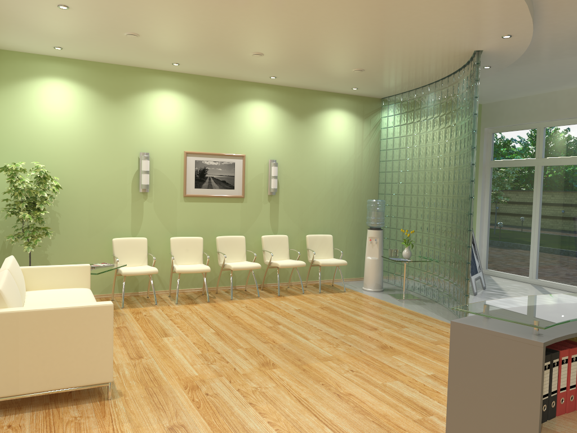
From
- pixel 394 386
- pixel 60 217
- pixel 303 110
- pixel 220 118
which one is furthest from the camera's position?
pixel 303 110

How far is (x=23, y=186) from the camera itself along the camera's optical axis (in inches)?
254

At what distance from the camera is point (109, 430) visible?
10.9 ft

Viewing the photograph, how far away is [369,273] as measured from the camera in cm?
823

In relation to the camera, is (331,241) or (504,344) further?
(331,241)

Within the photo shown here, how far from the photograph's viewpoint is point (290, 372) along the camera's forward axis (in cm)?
449

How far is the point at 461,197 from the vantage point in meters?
6.61

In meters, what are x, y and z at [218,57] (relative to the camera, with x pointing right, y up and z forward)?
(-0.92, 2.10, 6.58)

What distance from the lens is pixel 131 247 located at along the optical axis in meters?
7.19

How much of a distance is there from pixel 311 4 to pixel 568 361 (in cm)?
371

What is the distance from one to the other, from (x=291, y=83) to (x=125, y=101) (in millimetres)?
2603

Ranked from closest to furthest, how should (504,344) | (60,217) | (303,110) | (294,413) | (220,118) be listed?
(504,344), (294,413), (60,217), (220,118), (303,110)

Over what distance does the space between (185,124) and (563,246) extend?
682 cm

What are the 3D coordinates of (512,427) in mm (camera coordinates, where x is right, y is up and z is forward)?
(902, -850, 2012)

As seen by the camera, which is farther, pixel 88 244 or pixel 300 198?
pixel 300 198

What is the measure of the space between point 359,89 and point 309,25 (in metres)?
3.33

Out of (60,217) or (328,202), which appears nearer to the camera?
(60,217)

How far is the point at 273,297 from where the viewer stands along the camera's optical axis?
7570 millimetres

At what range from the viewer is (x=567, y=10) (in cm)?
501

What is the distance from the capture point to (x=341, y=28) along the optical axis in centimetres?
528

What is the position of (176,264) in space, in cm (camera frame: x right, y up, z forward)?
(-165, -71, 739)

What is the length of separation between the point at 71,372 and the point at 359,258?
6.24 meters

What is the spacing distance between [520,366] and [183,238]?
6071 mm
